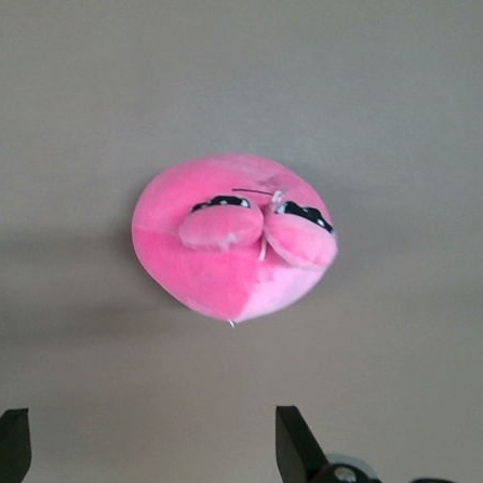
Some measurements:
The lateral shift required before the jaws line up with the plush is 1.9 inches to the right.
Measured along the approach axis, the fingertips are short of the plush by 4.7 inches.
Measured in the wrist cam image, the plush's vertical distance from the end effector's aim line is 2.5 inches up.
